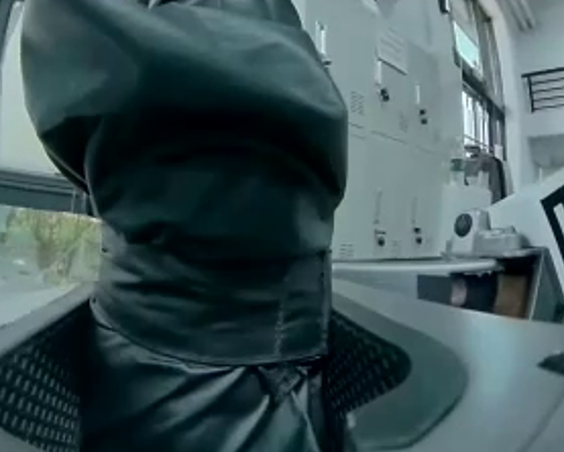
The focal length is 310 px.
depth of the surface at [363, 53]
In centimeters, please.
That's 89.4 cm.

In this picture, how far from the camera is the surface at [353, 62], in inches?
The depth is 33.9 in.

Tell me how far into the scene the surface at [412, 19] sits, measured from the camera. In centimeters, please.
The depth is 205.3 cm.

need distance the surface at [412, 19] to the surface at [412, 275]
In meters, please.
My estimate is 2.631 m.

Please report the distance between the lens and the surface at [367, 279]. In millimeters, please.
Roughly 182 mm from the viewpoint.

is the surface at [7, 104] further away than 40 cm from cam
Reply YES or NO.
YES

